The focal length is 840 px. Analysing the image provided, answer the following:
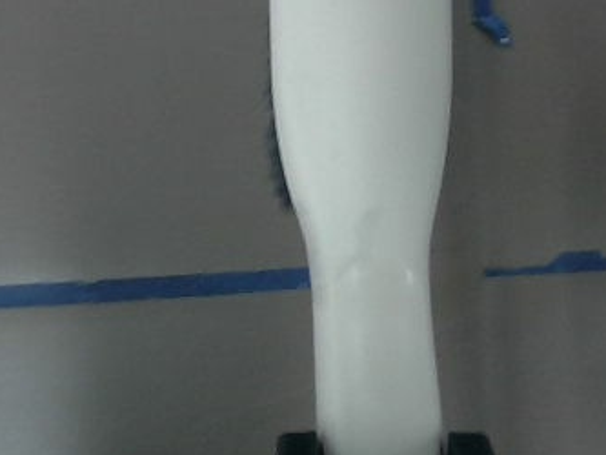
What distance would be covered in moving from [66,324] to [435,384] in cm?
25.9

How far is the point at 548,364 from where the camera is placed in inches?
16.00

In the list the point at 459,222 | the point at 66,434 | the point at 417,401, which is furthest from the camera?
the point at 459,222

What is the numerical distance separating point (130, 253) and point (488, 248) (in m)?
0.170

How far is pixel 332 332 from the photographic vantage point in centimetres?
16.4

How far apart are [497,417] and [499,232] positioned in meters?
0.088

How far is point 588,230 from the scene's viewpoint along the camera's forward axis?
0.414 metres

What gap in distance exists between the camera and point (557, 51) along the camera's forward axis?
418 mm

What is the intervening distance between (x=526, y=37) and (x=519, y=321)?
0.462 feet

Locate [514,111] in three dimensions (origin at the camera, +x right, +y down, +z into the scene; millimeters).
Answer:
(104, -57, 414)

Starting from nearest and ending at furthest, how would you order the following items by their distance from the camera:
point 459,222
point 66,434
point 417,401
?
point 417,401 < point 66,434 < point 459,222

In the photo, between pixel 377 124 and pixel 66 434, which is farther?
pixel 66 434

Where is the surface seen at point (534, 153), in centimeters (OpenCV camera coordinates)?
(11.4, -3.6, 41.3)

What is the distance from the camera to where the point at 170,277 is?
391mm

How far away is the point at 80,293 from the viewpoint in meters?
0.387

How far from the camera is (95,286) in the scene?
388 mm

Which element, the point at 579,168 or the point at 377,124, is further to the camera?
the point at 579,168

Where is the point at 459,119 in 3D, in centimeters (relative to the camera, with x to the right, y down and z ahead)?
(7.7, -5.3, 41.1)

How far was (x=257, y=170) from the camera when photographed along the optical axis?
1.310 feet

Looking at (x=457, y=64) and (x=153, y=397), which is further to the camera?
(x=457, y=64)

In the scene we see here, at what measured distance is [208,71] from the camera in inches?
15.77

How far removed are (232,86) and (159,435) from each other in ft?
0.540

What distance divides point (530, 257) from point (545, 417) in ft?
0.250
